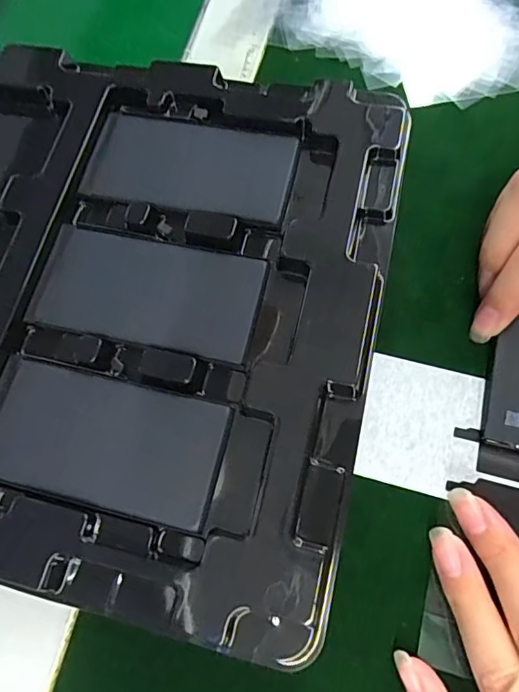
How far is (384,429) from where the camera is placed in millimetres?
198

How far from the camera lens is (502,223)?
0.627 ft

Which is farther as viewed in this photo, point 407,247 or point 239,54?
point 239,54

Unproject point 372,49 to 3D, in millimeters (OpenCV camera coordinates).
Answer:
(60, -157, 261)

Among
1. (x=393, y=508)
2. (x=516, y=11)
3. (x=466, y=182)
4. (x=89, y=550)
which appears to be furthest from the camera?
(x=516, y=11)

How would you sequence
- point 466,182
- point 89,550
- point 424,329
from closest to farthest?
point 89,550 → point 424,329 → point 466,182

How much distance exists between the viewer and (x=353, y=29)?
0.269 m

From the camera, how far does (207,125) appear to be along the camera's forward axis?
21.8 centimetres

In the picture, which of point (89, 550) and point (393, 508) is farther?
point (393, 508)

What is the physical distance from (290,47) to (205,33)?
48 millimetres

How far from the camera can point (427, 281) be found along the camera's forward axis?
0.221 m

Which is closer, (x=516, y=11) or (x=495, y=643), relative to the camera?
(x=495, y=643)

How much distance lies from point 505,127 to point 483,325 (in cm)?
11.6

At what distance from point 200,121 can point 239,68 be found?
67mm

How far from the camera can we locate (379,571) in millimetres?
181

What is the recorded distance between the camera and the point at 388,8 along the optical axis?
0.878ft

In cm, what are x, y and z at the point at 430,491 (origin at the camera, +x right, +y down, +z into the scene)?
(6.5, 5.6, 18.9)

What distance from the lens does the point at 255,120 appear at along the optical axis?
0.212 meters

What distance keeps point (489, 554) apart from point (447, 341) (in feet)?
0.273

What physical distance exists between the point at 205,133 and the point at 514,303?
0.146 meters

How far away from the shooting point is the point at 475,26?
0.260 m

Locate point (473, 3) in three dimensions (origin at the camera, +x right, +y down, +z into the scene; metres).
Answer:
(0.116, -0.186, 0.269)

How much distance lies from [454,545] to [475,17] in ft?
0.869
